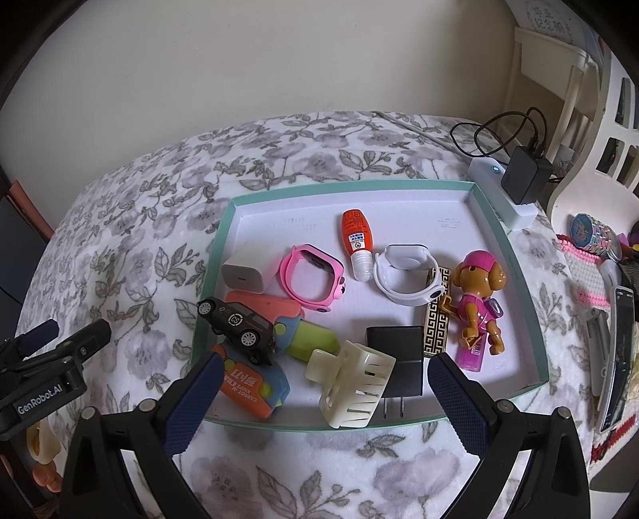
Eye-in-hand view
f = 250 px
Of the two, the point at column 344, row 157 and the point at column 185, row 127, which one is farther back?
point at column 185, row 127

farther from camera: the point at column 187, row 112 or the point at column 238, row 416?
point at column 187, row 112

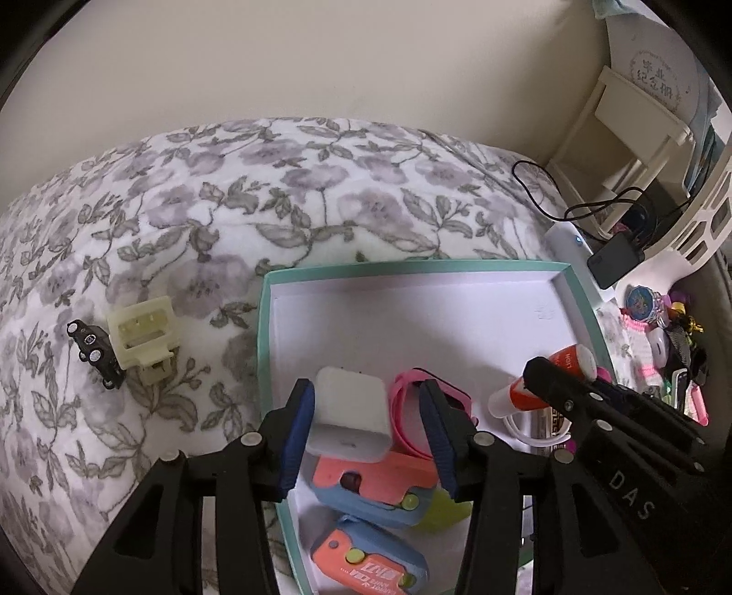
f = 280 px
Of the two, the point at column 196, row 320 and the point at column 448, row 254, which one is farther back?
point at column 448, row 254

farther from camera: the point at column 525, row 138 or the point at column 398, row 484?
point at column 525, row 138

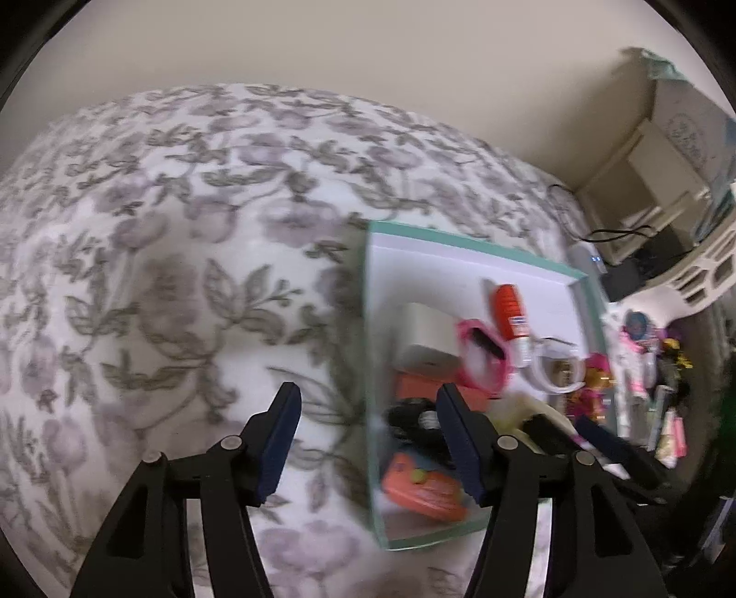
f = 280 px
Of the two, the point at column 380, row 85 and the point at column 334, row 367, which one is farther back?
point at column 380, row 85

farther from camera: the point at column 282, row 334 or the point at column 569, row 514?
point at column 282, row 334

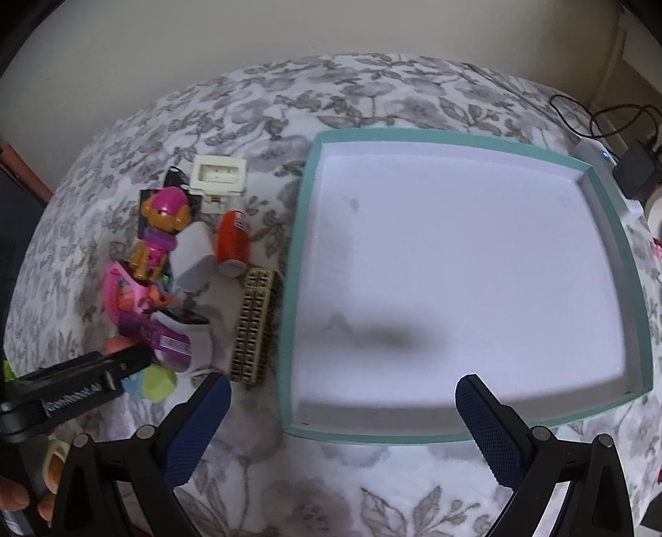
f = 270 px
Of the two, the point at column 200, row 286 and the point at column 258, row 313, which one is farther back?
point at column 200, row 286

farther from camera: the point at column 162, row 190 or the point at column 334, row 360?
point at column 162, row 190

